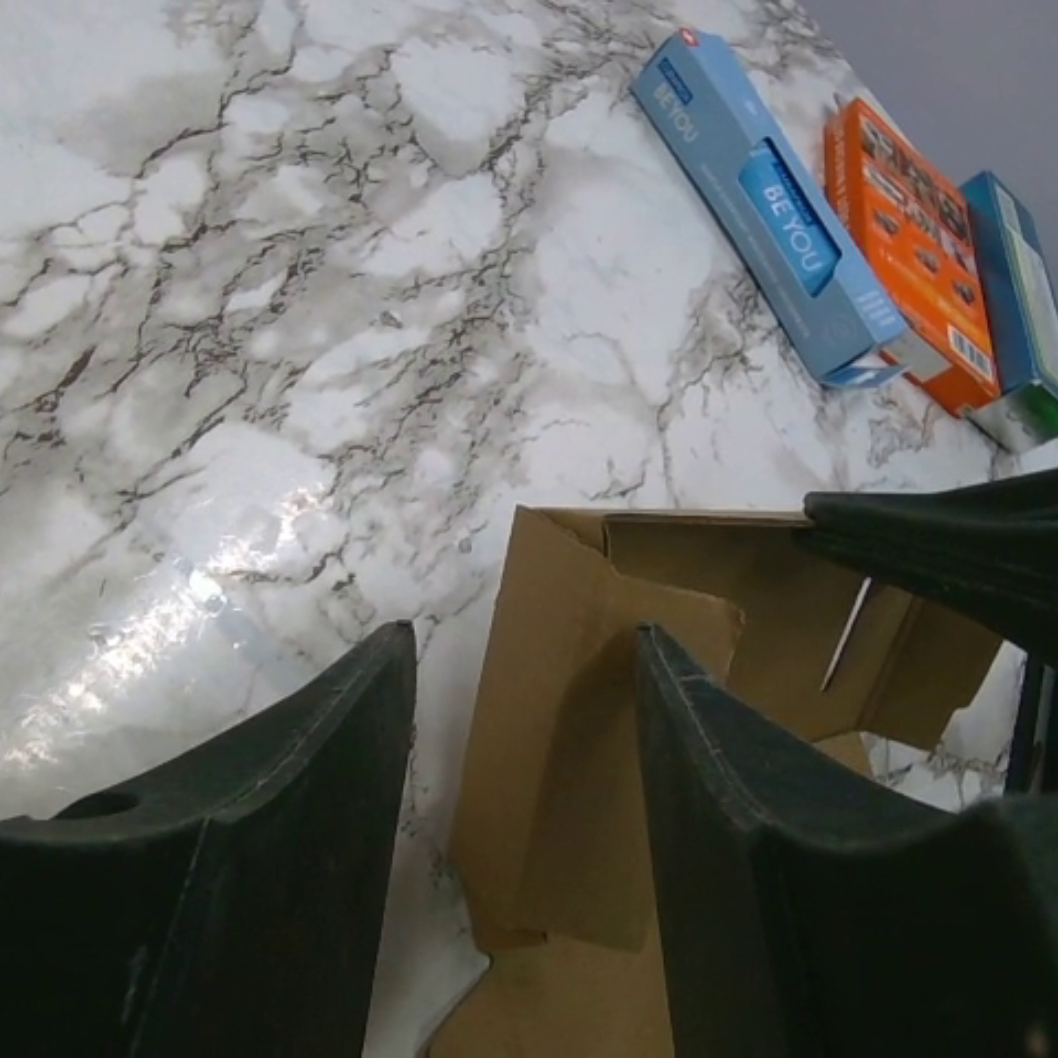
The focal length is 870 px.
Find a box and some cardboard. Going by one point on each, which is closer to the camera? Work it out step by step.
Box: pixel (695, 93), depth ≈ 36.6 cm
Cardboard: pixel (547, 827), depth ≈ 16.1 cm
Compare the depths: 16.1 < 36.6
Answer: cardboard
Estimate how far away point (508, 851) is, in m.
0.17
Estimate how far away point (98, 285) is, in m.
0.20
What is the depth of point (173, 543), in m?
0.18
